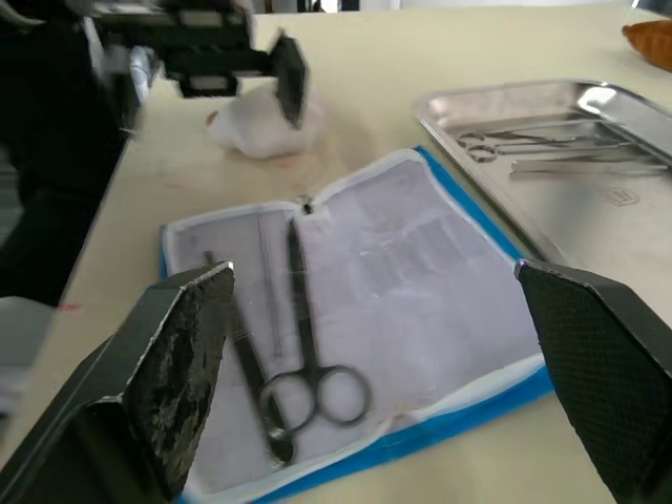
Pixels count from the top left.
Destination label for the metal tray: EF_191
Prompt: what depth is the scissors at (305, 356) at
A rough figure will do. Tell me briefly.
Response: Depth: 18 cm.

Prompt: How much distance separates the camera from the spot at (553, 271)? A rough figure will do. Answer in a sentence.
Response: The depth is 8 cm.

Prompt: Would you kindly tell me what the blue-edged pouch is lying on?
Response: The pale yellow tabletop

Prompt: From where this photo was taken, how far away is the tray at (546, 137)? A rough figure will do. Tell me briefly.
Response: Maybe 34 cm.

Prompt: Checking: how far is the white crumpled wad at (256, 132) from my camera right now? A rough figure will do. Tell me briefly.
Response: Somewhere near 29 cm.

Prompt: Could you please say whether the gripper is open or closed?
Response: The gripper is open.

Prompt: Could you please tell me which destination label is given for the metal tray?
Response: EF_191

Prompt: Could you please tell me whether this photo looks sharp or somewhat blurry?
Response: The photo looks somewhat blurry.

